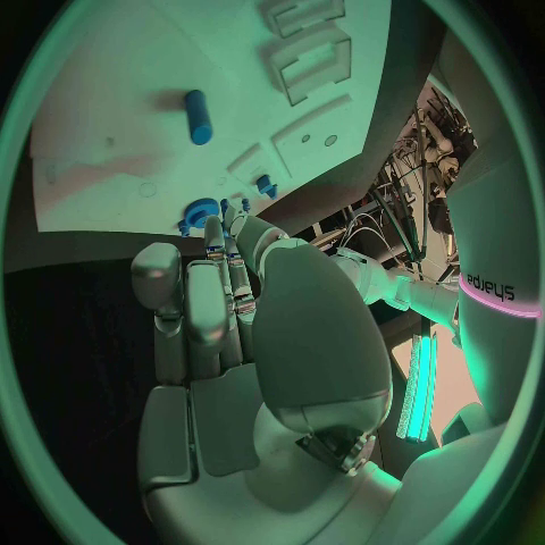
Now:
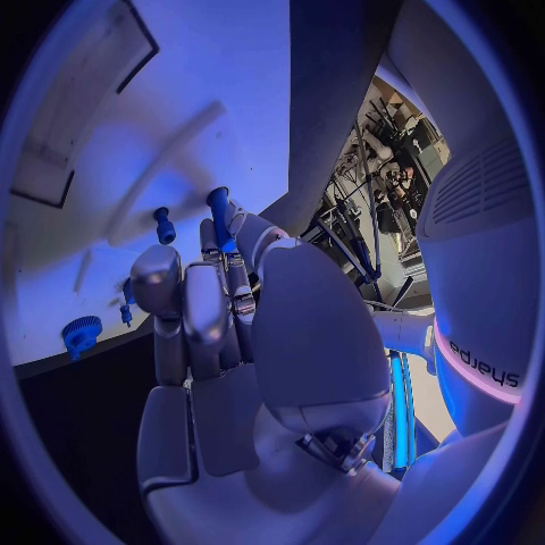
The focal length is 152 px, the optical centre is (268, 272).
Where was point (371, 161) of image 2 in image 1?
[431, 151]
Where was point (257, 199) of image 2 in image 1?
[343, 151]
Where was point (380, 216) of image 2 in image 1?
[435, 211]
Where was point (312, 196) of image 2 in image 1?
[375, 164]
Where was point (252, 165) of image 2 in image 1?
[349, 127]
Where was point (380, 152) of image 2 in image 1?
[441, 143]
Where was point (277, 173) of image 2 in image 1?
[359, 137]
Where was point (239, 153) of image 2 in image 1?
[346, 119]
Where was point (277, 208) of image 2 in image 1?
[351, 164]
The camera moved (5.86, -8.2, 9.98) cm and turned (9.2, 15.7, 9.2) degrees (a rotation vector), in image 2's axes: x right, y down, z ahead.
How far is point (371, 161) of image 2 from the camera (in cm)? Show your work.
In image 1: (431, 151)
Lens distortion: too large to triangulate
Depth by eye ≈ 180.5 cm
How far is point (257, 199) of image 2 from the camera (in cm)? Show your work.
In image 1: (343, 151)
Lens distortion: too large to triangulate
Depth by eye ≈ 18.9 cm
